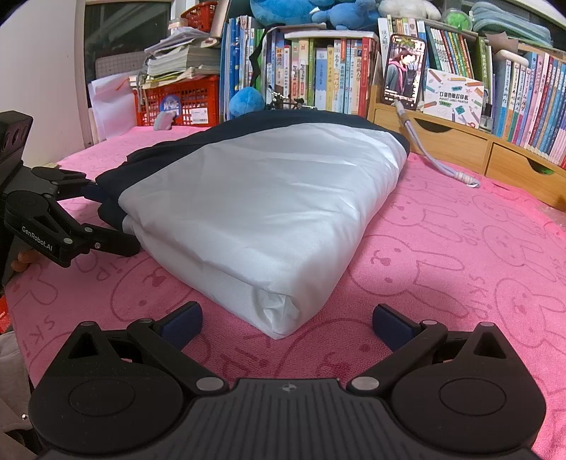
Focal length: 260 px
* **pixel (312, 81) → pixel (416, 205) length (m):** 0.397
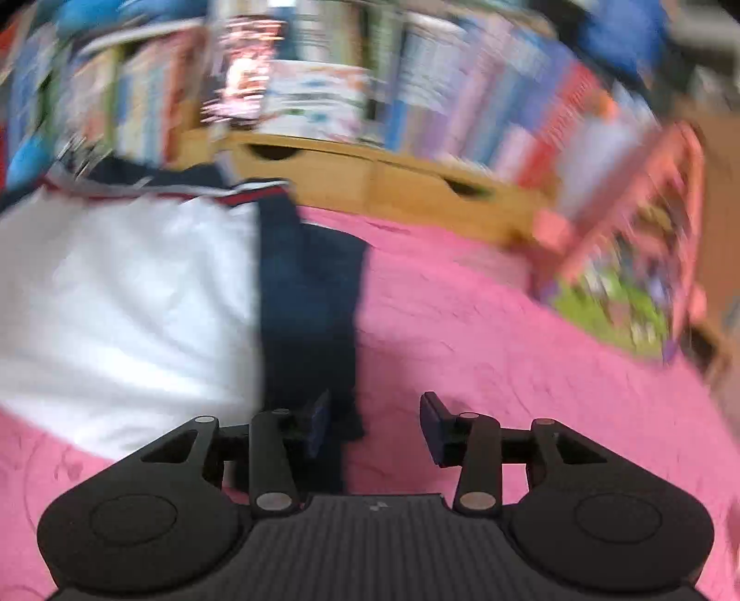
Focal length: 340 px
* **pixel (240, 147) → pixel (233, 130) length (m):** 0.026
